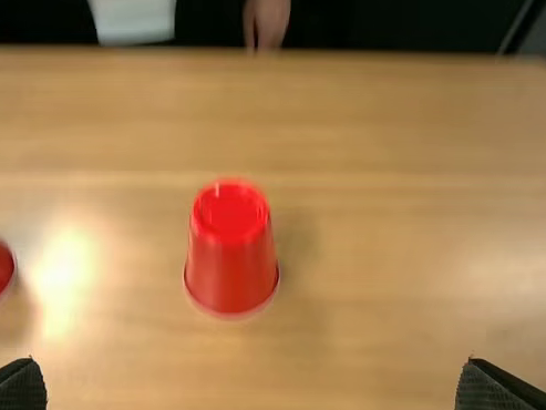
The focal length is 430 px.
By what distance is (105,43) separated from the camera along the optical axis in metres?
0.656

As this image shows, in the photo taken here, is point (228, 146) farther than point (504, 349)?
Yes

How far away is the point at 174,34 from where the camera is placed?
66.8 centimetres

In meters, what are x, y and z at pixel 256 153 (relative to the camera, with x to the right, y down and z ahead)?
(-0.021, -0.064, 0.540)

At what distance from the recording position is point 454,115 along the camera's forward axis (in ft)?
1.987

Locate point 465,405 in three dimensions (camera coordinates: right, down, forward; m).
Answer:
(0.041, 0.043, 0.091)

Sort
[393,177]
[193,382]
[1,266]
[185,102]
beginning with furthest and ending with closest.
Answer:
[185,102], [393,177], [1,266], [193,382]

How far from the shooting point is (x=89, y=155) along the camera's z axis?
0.519 m

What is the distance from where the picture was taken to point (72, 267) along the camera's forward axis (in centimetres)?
42.9

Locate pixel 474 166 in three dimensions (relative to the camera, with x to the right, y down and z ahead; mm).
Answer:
(251, -47, 553)

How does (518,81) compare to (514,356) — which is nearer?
(514,356)

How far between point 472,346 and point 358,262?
133mm

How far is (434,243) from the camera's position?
48.1cm

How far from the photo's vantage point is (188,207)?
48.4 cm

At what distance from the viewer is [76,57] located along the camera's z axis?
0.629 meters

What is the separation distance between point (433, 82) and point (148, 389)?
1.831 feet

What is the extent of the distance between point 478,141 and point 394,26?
1.503 ft

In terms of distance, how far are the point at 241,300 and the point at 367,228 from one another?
0.571 feet

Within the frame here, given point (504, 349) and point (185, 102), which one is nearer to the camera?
point (504, 349)

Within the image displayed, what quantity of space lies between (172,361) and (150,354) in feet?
0.073

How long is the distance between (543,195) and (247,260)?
0.397 metres

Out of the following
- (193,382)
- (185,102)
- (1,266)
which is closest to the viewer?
(193,382)

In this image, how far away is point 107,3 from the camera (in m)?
0.608
